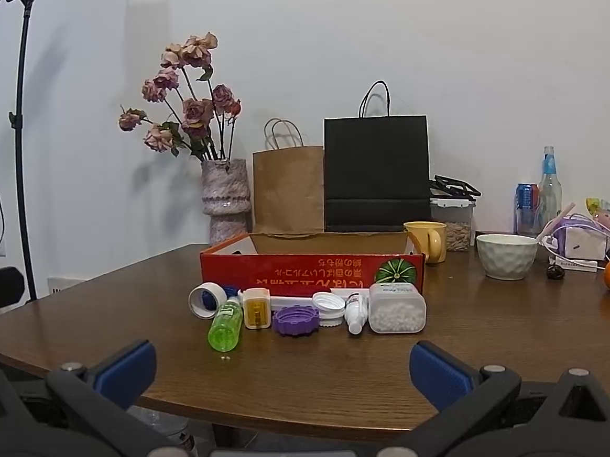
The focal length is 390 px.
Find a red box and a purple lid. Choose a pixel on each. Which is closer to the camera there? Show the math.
Red box: pixel (287, 265), depth ≈ 55.9 cm
Purple lid: pixel (293, 321), depth ≈ 43.5 cm
Comparison: 43.5 < 55.9
Closer to the camera: purple lid
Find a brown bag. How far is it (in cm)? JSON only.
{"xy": [287, 175], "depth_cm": 101.3}
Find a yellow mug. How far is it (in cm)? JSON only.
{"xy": [427, 234], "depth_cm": 74.9}
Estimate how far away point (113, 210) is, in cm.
127.6
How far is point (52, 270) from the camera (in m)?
1.43
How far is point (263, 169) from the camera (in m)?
1.05
